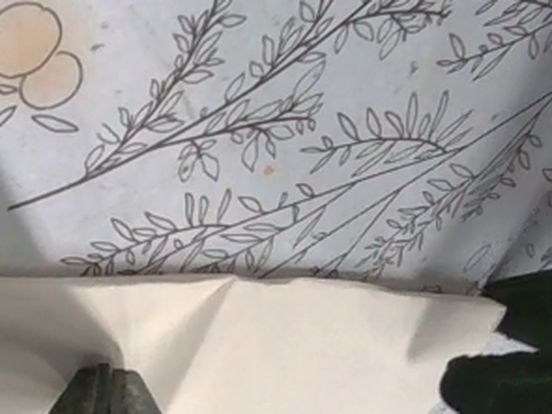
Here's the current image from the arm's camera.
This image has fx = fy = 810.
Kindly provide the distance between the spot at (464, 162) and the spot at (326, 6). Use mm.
62
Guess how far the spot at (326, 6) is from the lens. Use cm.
12.3
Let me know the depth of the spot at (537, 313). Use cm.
21.5
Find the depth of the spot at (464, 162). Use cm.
17.4
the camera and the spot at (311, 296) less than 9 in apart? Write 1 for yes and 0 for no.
1
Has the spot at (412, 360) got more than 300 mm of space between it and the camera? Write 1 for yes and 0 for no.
0
